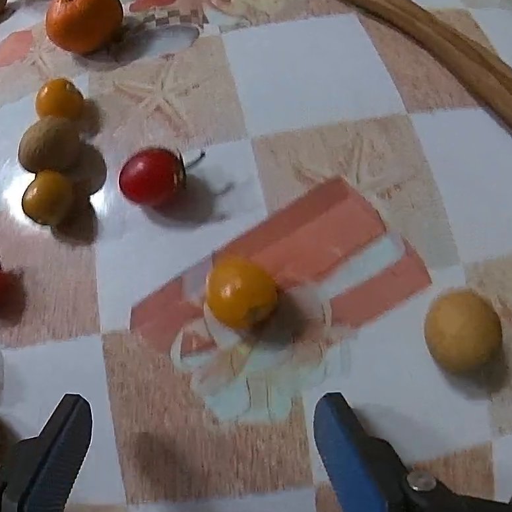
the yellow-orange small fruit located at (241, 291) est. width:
0.9 inches
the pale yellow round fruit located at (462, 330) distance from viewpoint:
3.9 inches
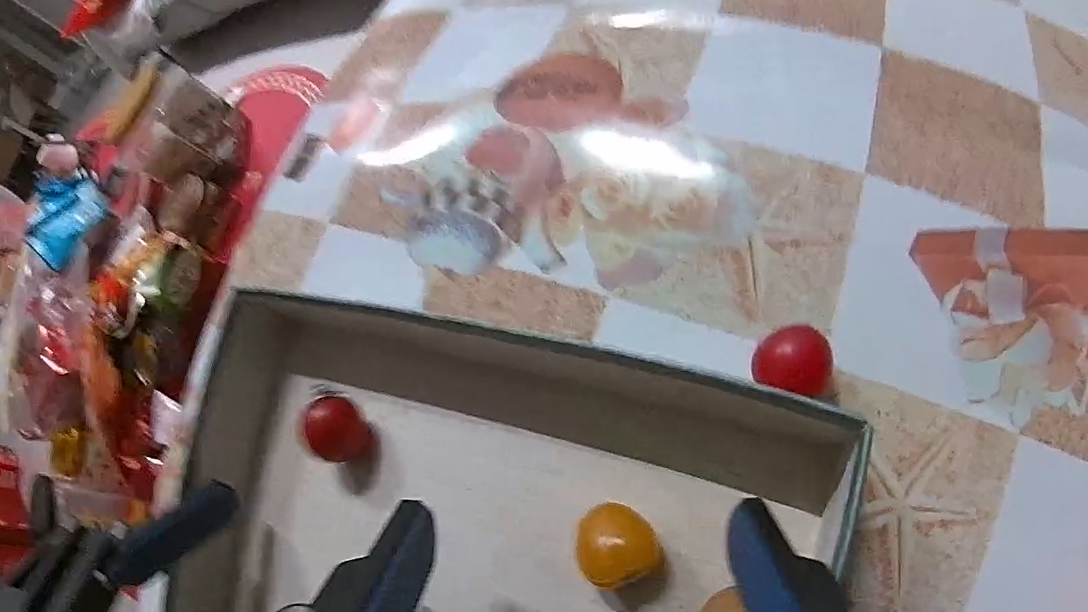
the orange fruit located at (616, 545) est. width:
0.8 inches
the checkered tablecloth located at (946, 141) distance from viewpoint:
5.5 inches
